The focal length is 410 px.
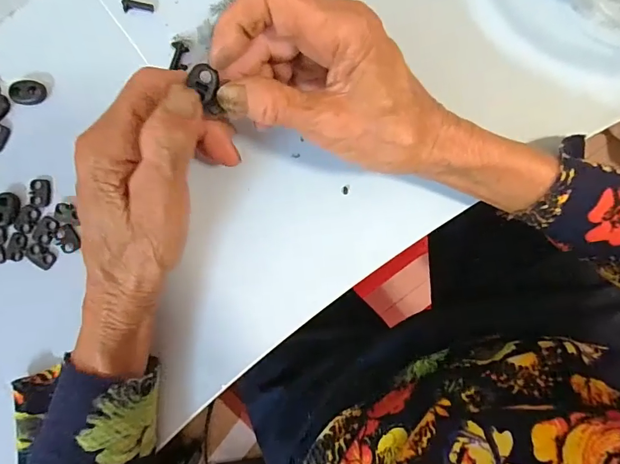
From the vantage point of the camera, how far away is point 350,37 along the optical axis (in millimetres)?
185

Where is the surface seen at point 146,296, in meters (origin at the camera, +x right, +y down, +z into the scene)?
(-0.083, 0.032, 0.212)

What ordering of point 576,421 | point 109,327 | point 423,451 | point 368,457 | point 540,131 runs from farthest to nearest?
point 368,457
point 423,451
point 540,131
point 576,421
point 109,327

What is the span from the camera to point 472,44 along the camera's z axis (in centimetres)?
25.4

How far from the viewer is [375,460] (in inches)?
13.46

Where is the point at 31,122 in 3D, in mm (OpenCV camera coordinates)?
(-180, -72, 269)

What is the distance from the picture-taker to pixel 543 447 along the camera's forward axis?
0.238m

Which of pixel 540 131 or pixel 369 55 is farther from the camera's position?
pixel 540 131

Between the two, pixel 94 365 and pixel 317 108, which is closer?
pixel 317 108

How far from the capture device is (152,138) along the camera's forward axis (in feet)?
0.605

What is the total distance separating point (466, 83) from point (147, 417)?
0.284 meters

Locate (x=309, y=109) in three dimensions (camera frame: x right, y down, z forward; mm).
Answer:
(0, -59, 194)

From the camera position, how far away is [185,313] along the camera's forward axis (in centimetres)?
27.1

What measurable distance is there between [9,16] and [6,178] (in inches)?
4.12

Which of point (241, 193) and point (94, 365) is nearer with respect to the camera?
point (94, 365)

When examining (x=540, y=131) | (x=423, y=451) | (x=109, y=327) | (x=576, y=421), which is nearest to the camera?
(x=109, y=327)

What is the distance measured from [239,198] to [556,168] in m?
0.182

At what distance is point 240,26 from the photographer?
0.186 m

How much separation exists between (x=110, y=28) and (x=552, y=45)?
0.283 m

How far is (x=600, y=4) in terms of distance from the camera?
0.244 meters

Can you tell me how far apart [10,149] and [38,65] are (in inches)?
2.26

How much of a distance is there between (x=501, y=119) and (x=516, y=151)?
60 mm

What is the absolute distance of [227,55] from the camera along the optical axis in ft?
0.631
